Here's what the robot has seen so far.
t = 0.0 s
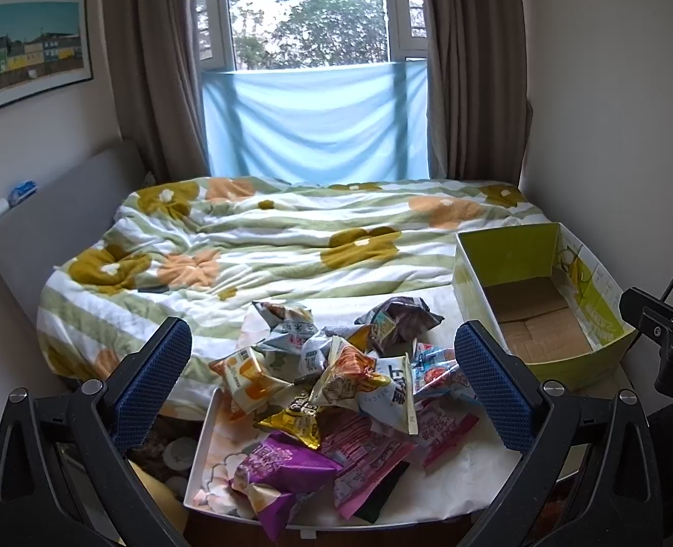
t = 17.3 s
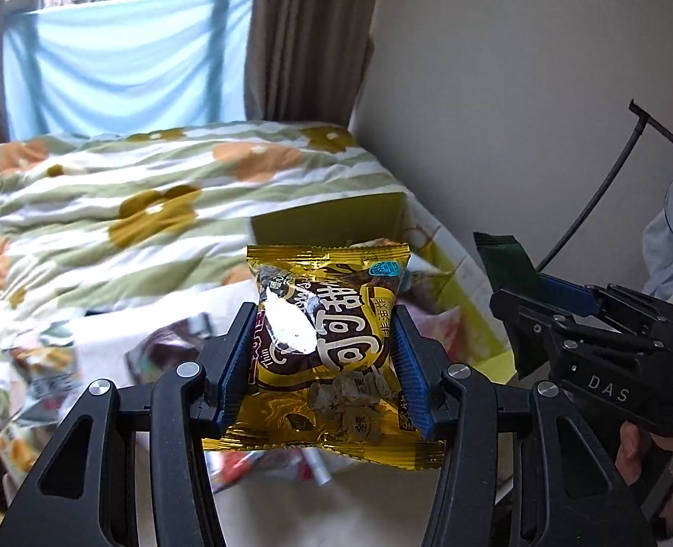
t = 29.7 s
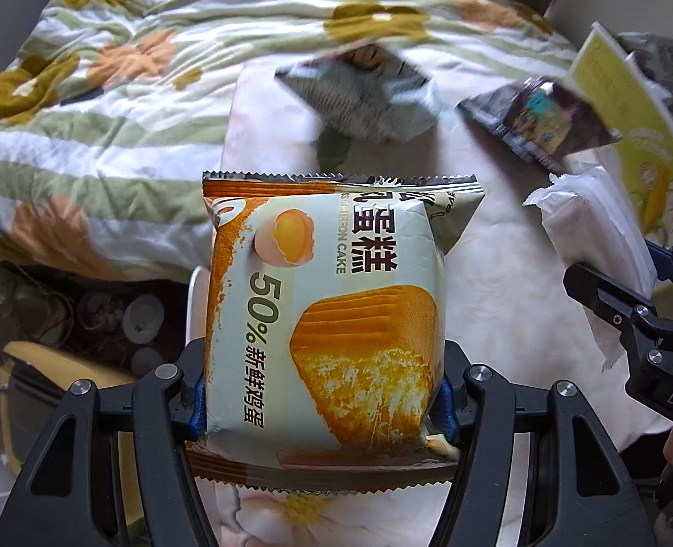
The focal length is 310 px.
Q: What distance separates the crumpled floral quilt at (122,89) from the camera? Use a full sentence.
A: The estimated depth of the crumpled floral quilt at (122,89) from the camera is 473 millimeters.
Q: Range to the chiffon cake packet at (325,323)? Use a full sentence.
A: The chiffon cake packet at (325,323) sits 74 millimeters from the camera.
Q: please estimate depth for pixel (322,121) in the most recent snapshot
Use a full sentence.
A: The range from the camera to pixel (322,121) in the most recent snapshot is 238 millimeters.
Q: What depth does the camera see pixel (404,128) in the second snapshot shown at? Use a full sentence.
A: Seen from the camera, pixel (404,128) in the second snapshot shown lies at a depth of 1161 millimeters.
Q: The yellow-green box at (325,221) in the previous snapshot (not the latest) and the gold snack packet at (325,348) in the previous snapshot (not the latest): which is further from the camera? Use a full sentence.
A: Given the yellow-green box at (325,221) in the previous snapshot (not the latest) and the gold snack packet at (325,348) in the previous snapshot (not the latest), the farther one from the lens is the yellow-green box.
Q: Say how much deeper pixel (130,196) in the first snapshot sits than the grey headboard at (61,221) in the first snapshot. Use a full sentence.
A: From the viewpoint, pixel (130,196) in the first snapshot is farther than the grey headboard at (61,221) in the first snapshot by approximately 315 millimeters.
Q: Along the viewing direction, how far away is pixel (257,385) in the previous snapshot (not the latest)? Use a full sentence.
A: The photo places pixel (257,385) in the previous snapshot (not the latest) at a depth of 98 millimeters.
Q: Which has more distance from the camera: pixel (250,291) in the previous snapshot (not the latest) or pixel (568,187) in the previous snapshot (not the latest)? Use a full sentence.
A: Between pixel (568,187) in the previous snapshot (not the latest) and pixel (250,291) in the previous snapshot (not the latest), the greater distance from the camera belongs to pixel (568,187) in the previous snapshot (not the latest).
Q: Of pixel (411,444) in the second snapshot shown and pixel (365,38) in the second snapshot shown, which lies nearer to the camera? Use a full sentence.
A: From the camera's viewpoint, the closer of pixel (411,444) in the second snapshot shown and pixel (365,38) in the second snapshot shown is pixel (411,444) in the second snapshot shown.
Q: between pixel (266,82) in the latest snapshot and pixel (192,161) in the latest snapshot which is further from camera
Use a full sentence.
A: Seen from the camera, of pixel (266,82) in the latest snapshot and pixel (192,161) in the latest snapshot the further one is pixel (192,161) in the latest snapshot.
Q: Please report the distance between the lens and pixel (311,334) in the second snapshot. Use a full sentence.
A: The z-distance from the camera to pixel (311,334) in the second snapshot is 104 millimeters.
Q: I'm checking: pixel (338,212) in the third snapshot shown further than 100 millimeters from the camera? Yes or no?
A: No
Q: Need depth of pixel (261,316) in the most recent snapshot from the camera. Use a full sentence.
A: Seen from the camera, pixel (261,316) in the most recent snapshot lies at a depth of 75 millimeters.
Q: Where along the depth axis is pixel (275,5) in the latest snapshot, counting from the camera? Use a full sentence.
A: Pixel (275,5) in the latest snapshot has a depth from the camera of 552 millimeters.
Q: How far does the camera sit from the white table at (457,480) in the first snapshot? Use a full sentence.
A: In camera coordinates, the white table at (457,480) in the first snapshot has a depth of 332 millimeters.
